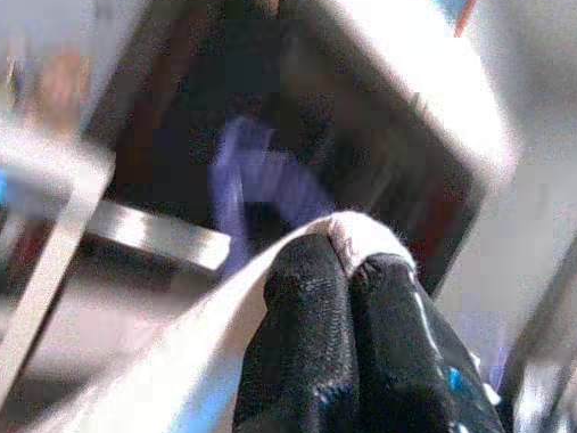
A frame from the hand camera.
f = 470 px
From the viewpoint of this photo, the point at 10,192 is 966 millimeters away.
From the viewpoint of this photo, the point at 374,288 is 72 millimeters away.
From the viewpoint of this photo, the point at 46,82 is 1006 millimeters away.
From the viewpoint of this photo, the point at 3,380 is 1005 millimeters away.
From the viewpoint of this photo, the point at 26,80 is 983 millimeters away.
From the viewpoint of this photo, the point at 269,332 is 70 millimeters away.
